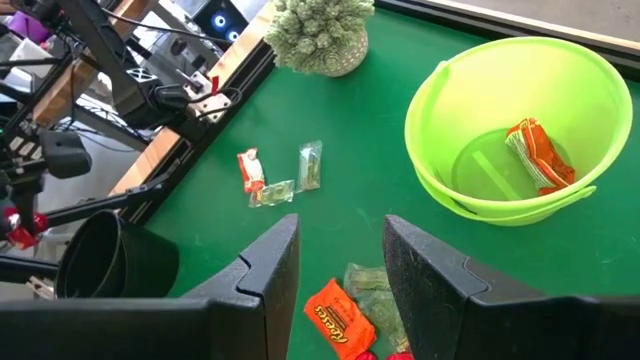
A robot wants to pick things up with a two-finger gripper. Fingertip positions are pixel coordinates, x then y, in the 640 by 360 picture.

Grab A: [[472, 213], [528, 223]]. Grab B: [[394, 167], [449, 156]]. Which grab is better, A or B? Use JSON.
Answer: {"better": "B", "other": "too_narrow"}

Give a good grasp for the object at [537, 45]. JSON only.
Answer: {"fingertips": [[488, 196], [510, 241]]}

